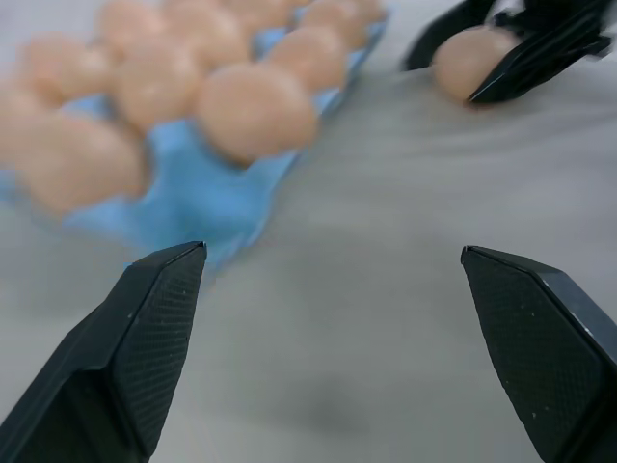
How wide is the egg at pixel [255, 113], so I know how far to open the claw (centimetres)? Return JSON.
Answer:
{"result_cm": 4.7}
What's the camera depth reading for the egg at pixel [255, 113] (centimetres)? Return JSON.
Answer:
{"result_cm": 14.8}
